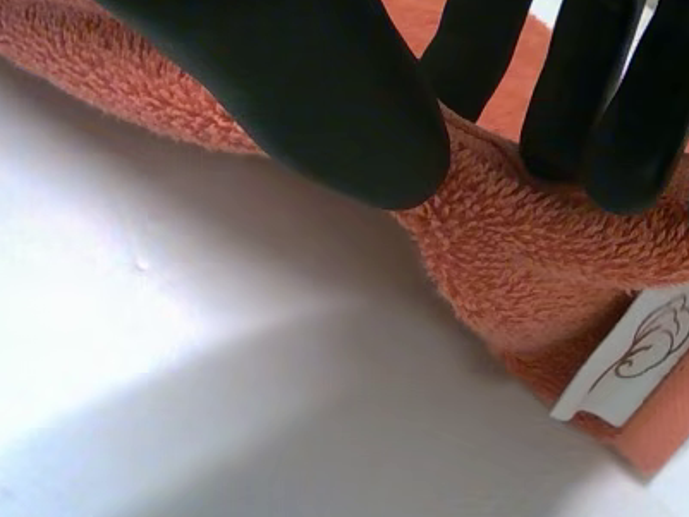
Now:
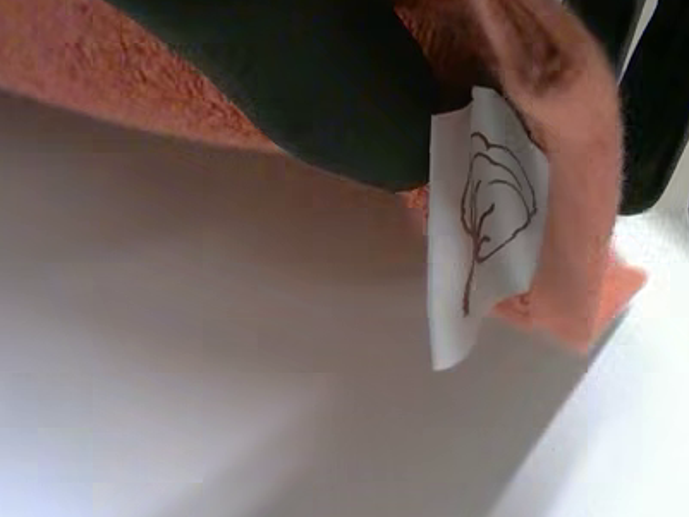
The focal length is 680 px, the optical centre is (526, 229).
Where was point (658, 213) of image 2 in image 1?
out of view
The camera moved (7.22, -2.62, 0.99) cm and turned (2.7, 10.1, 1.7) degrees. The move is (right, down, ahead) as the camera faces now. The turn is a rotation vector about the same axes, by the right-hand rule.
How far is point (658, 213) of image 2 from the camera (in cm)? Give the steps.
Match in image 1: out of view, so can't triangulate
Depth by eye ≈ 67.5 cm
